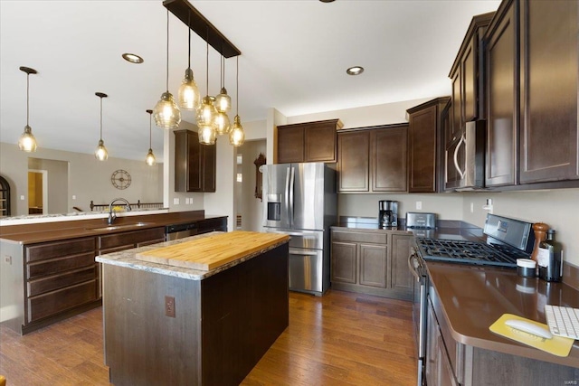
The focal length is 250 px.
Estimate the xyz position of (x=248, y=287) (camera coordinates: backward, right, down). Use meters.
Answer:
(-1.85, -0.31, 0.71)

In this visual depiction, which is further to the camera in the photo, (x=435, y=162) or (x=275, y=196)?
(x=275, y=196)

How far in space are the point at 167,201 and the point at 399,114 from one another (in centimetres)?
405

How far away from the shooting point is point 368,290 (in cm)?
327

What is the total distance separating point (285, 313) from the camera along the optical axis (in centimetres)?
248

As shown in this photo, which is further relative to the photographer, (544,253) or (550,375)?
(544,253)

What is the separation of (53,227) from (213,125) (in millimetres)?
2527

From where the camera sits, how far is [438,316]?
128 centimetres

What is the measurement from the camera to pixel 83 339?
2.27 meters

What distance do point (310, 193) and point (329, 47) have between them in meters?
1.72

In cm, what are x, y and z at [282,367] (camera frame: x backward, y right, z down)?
(-192, -5, 136)

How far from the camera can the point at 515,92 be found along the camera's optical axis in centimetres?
106

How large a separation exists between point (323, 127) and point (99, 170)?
26.6ft

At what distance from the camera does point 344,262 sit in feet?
11.1

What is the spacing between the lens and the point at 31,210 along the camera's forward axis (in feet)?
27.0

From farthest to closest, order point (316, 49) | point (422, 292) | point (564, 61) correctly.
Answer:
1. point (316, 49)
2. point (422, 292)
3. point (564, 61)

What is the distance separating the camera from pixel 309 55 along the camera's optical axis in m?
2.46

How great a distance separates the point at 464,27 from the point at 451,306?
2.25 metres

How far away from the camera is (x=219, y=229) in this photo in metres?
4.67

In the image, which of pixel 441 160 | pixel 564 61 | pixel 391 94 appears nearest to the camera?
pixel 564 61

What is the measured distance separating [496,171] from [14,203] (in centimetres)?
962

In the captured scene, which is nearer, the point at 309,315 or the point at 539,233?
the point at 539,233

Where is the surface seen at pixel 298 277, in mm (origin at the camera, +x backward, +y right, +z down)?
(-3393, 118, 1159)
